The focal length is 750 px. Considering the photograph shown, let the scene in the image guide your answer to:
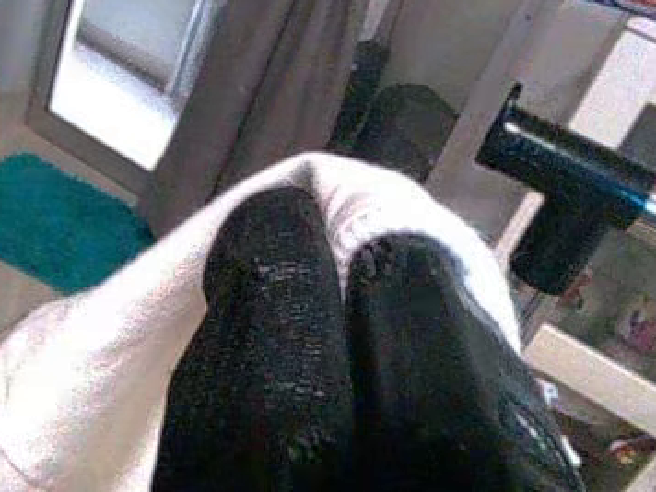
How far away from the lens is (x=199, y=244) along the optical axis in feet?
0.33

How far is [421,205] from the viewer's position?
8.9 centimetres

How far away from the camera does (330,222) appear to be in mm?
90

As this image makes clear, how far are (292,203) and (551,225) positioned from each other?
0.697 ft

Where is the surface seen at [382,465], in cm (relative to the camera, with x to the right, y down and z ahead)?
(0.4, 1.8, 6.5)

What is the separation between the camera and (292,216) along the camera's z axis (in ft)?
0.27

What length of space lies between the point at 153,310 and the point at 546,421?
5.5cm

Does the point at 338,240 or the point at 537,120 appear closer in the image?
the point at 338,240

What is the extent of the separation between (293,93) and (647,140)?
606 millimetres

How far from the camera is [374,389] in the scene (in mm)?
67

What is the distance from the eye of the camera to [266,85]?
1315mm

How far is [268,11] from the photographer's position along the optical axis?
4.057ft

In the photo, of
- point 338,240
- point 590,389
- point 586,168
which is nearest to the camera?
point 338,240

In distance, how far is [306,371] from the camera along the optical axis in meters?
0.06

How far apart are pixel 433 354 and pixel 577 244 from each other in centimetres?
22.8

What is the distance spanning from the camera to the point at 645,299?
1.10m

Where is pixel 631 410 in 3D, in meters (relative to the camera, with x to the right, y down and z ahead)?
(0.388, 0.208, 1.015)

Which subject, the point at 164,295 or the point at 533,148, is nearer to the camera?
the point at 164,295

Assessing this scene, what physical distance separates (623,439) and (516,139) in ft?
3.02

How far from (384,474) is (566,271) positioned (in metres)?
0.24

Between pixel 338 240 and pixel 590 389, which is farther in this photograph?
pixel 590 389

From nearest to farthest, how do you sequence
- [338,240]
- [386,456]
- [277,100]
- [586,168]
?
[386,456] < [338,240] < [586,168] < [277,100]

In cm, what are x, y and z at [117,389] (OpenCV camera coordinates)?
(-3.0, 2.0, 10.7)
